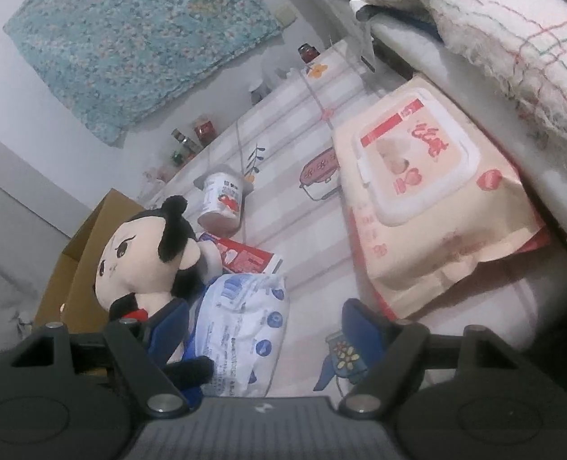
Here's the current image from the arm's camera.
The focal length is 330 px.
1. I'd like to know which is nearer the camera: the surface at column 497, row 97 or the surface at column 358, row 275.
the surface at column 497, row 97
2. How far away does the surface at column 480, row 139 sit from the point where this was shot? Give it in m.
roughly 0.173 m
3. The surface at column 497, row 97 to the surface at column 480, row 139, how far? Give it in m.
roughly 0.029 m
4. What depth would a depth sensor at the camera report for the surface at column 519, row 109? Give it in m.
roughly 0.135 m
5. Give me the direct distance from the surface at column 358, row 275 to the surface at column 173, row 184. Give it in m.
roughly 0.513 m
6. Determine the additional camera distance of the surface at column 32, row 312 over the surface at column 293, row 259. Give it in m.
roughly 1.034 m
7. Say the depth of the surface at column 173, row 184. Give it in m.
roughly 0.664 m
